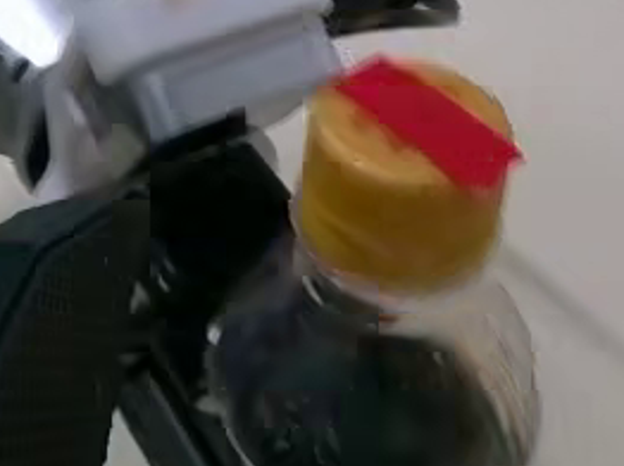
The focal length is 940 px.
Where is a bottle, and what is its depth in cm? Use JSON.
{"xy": [370, 362], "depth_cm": 14.2}
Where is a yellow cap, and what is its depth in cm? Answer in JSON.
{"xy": [382, 217], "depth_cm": 12.0}
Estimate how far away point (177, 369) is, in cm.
18.6
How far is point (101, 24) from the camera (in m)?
0.156
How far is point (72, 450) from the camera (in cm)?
7.8
